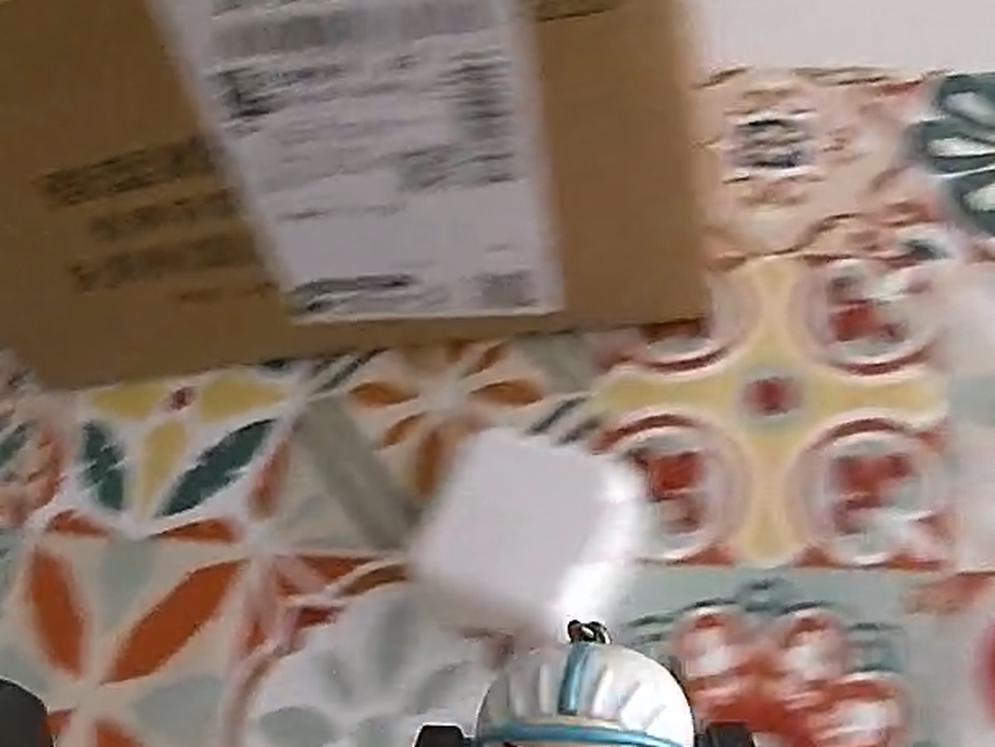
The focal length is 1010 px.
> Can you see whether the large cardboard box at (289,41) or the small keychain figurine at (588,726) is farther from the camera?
Farther: the large cardboard box
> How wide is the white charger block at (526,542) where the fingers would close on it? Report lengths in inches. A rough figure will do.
Around 2 inches across.
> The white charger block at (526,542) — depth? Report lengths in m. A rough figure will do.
Around 0.23 meters.
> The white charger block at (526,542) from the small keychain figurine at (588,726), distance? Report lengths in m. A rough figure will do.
I'd say 0.12 meters.
